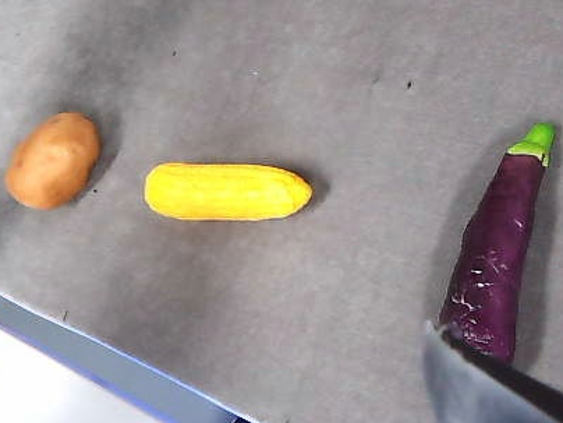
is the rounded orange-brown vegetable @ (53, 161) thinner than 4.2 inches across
Yes.
